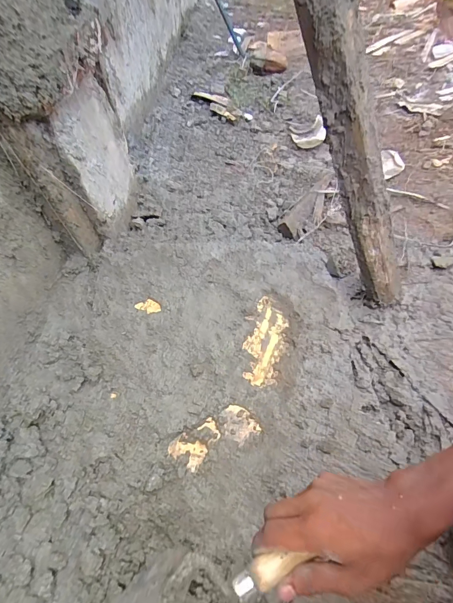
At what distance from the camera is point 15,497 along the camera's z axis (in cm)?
45.4

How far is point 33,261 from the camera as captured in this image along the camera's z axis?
0.580 meters

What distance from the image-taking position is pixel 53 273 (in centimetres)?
63.5

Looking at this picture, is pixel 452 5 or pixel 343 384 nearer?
pixel 343 384

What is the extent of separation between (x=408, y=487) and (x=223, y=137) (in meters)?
1.200

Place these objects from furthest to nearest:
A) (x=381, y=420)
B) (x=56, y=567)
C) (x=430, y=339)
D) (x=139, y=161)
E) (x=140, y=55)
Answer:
(x=140, y=55), (x=139, y=161), (x=430, y=339), (x=381, y=420), (x=56, y=567)

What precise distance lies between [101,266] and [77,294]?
0.243ft

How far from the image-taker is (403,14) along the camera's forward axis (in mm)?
1867

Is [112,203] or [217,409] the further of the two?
[112,203]

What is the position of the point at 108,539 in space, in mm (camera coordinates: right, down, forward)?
(-141, 283, 426)

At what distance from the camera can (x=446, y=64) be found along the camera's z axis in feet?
4.199

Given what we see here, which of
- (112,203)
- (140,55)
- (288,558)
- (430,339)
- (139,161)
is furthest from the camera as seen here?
(140,55)

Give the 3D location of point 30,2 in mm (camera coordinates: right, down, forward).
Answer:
(-285, -436, 512)

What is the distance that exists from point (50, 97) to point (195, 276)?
0.364 metres

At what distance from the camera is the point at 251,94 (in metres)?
1.477

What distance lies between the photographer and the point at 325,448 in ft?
1.648

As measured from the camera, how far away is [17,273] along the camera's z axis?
54.0 cm

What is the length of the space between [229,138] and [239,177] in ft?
0.953

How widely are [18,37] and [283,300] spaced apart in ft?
1.840

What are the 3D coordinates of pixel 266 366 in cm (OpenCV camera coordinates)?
(6.6, 10.7, 58.9)

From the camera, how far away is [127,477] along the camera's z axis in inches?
18.56

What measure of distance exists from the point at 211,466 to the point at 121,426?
5.48 inches

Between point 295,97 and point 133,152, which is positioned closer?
point 133,152
